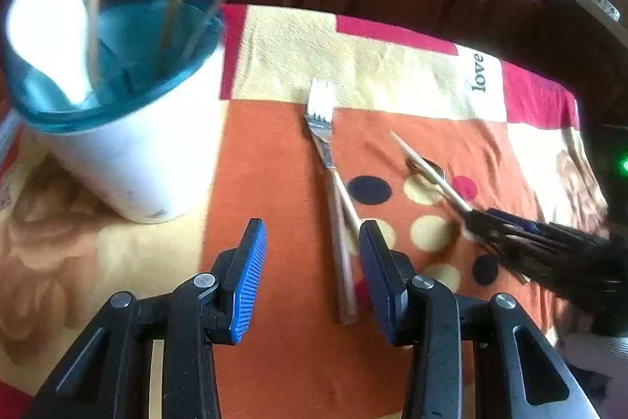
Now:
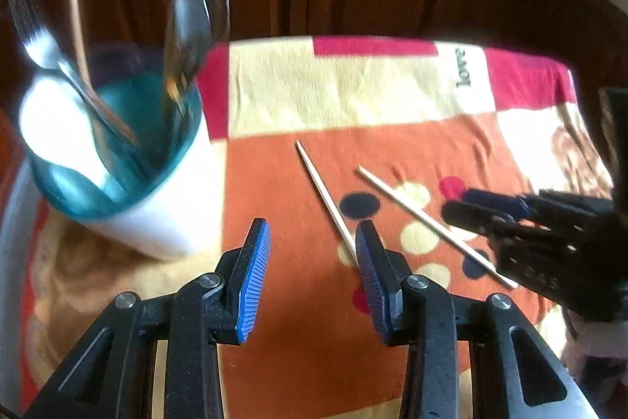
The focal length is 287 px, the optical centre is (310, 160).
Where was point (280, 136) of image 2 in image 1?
[289, 106]
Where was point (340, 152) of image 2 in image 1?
[351, 133]
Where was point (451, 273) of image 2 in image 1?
[457, 273]
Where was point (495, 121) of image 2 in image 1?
[506, 131]
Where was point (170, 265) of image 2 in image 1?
[143, 227]
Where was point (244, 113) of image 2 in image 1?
[253, 75]
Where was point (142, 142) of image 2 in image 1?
[140, 72]
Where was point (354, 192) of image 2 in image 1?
[363, 176]
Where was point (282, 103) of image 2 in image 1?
[295, 72]
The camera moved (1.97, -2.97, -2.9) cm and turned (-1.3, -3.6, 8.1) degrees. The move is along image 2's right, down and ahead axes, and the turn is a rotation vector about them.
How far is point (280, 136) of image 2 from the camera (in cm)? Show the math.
Same point in image 1: (289, 106)
Lens distortion: small
With the camera's turn undone = (289, 106) rotated by (1.3, 3.6, -8.1) degrees = (299, 102)
Parallax in y = 102 - 136 = -34 px
Pixels from centre = 102 - 160 = -58 px
Depth = (focal length * move down - pixels from centre * move ahead) / parallax = (287 * (-2.97) - (-58) * (-2.9)) / (-34) = (-852.39 - 168.2) / (-34) = -1020.59 / (-34) = 30.0 cm
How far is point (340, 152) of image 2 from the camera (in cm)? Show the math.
Same point in image 1: (351, 133)
Lens distortion: small
With the camera's turn undone = (351, 133) rotated by (1.3, 3.6, -8.1) degrees = (365, 119)
Parallax in y = 119 - 152 = -33 px
Pixels from centre = 119 - 160 = -41 px
Depth = (focal length * move down - pixels from centre * move ahead) / parallax = (287 * (-2.97) - (-41) * (-2.9)) / (-33) = (-852.39 - 118.9) / (-33) = -971.29 / (-33) = 29.4 cm
